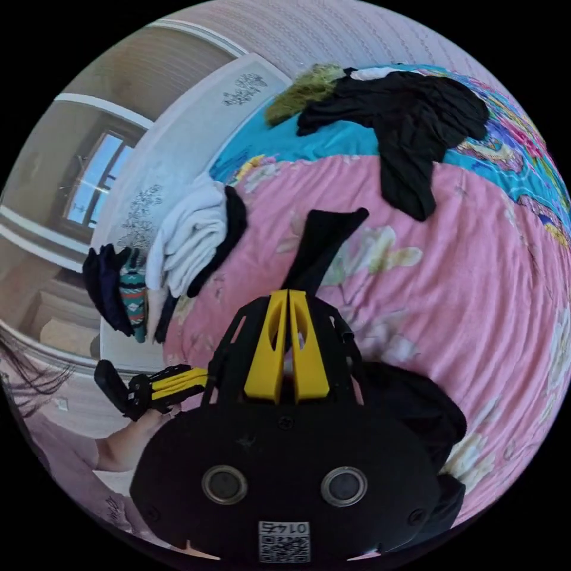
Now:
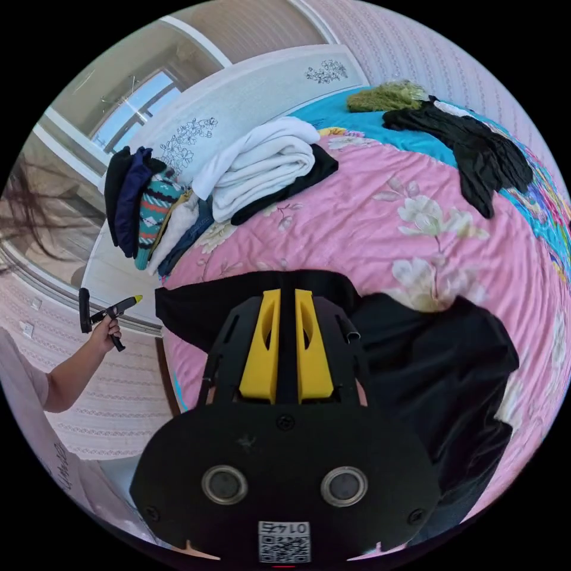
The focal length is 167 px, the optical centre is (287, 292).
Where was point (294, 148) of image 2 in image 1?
[201, 224]
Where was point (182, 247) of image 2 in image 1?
[166, 317]
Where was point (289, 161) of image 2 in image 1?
[205, 234]
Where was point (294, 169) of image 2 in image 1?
[212, 239]
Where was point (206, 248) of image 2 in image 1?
[179, 319]
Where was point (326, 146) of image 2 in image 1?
[243, 191]
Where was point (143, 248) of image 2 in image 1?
[136, 327]
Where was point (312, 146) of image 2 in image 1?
[228, 201]
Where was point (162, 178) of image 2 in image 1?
[127, 270]
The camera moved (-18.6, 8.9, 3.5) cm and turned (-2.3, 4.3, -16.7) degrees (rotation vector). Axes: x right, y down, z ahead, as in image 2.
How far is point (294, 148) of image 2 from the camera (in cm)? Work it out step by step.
In image 1: (201, 224)
Lens distortion: too large to triangulate
Depth by eye ≈ 29.6 cm
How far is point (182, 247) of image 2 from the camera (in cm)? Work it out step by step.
In image 1: (166, 317)
Lens distortion: too large to triangulate
Depth by eye ≈ 53.7 cm
